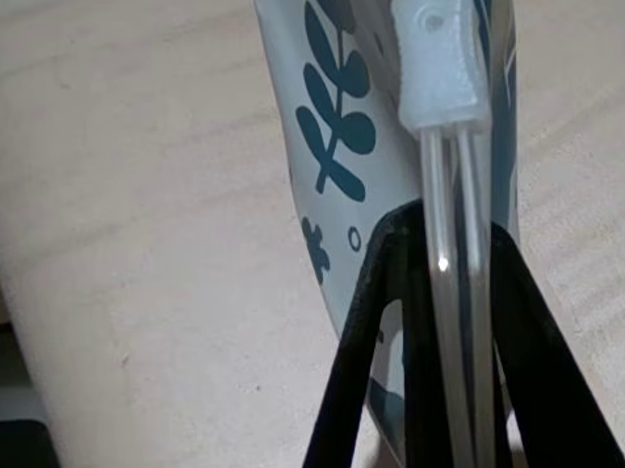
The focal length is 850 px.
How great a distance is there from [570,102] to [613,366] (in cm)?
6.9

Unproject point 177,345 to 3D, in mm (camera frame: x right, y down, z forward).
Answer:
(-33, 27, 208)

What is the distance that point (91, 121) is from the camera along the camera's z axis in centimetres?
22.9

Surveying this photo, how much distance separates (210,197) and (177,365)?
0.043 metres

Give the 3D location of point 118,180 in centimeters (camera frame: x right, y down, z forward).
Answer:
(-5.0, -1.4, 22.3)

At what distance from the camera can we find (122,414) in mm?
207

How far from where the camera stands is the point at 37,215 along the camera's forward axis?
8.90 inches

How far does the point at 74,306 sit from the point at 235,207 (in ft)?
0.157

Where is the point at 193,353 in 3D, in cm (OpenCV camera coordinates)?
(-2.9, 2.9, 20.7)

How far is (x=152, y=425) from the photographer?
20.4 cm

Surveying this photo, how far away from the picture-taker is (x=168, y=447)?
0.202 m

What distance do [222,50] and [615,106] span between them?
105 millimetres

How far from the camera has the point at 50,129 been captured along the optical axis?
0.758ft

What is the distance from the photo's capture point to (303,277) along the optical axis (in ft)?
0.685

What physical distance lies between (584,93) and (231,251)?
0.326 ft

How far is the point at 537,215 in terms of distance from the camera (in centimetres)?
20.7

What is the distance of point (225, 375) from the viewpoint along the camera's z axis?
0.204 m
